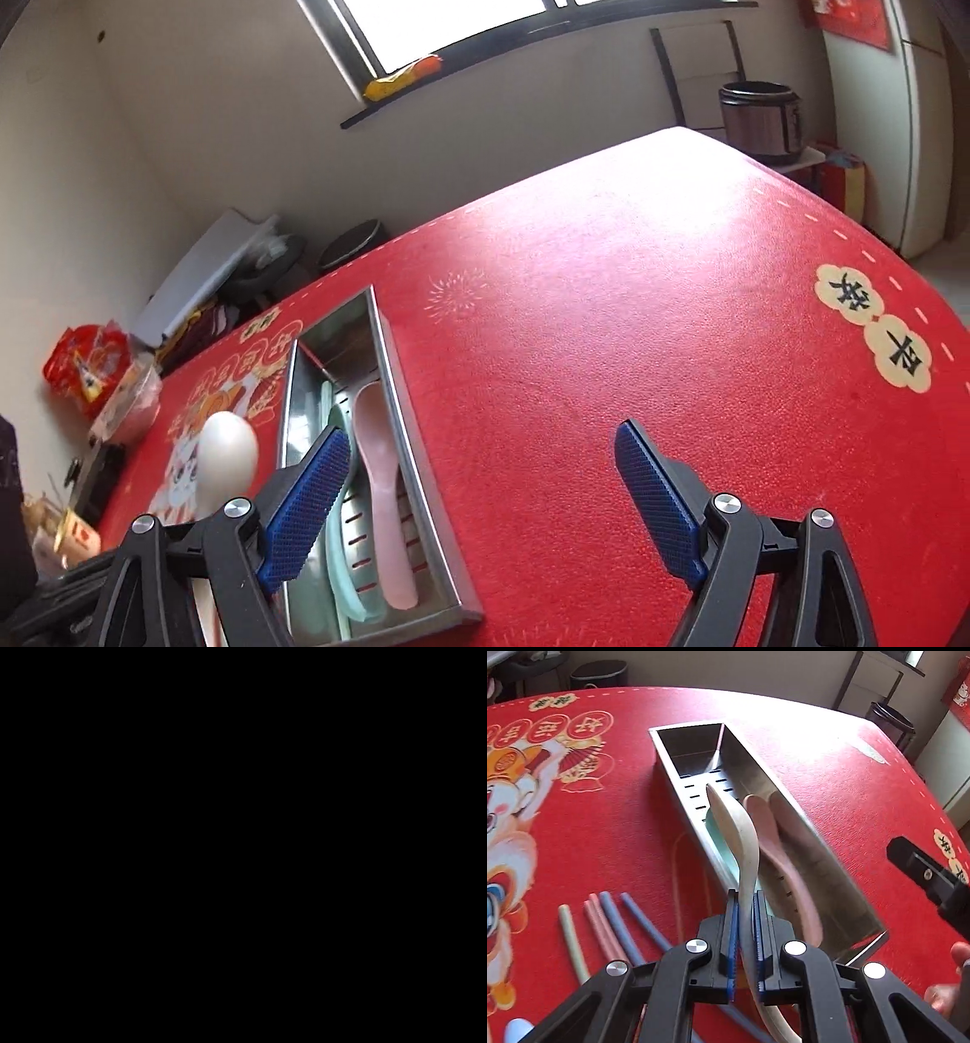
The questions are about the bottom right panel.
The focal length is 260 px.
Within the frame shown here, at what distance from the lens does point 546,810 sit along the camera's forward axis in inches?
8.46

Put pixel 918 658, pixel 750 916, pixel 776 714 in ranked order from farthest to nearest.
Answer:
1. pixel 918 658
2. pixel 776 714
3. pixel 750 916

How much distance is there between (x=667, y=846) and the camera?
0.222 metres

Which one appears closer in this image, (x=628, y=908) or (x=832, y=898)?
(x=628, y=908)

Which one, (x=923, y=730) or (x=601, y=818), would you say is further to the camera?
(x=923, y=730)

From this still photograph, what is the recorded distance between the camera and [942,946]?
20.5 cm

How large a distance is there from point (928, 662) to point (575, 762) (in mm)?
1822

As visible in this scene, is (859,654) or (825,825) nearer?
(825,825)

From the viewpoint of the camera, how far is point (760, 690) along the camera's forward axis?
1.085 m

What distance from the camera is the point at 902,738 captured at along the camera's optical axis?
93.3 centimetres

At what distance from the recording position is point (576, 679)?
2.273 ft

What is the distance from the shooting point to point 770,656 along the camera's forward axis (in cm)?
93.5

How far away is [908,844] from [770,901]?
0.117m

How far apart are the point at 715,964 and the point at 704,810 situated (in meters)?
0.189

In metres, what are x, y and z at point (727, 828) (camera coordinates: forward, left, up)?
(0.135, 0.000, 0.009)

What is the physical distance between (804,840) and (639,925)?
15.1cm

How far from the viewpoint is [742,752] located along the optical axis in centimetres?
26.6

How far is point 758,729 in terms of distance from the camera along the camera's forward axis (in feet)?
1.204

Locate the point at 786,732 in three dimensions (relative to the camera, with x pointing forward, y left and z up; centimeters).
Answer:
(37.8, -9.2, 18.3)

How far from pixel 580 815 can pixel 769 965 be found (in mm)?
222

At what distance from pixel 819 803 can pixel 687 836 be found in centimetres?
16.3

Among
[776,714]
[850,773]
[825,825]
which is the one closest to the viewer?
[825,825]

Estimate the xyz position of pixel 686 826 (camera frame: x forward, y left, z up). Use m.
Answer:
(0.232, 0.039, 0.019)
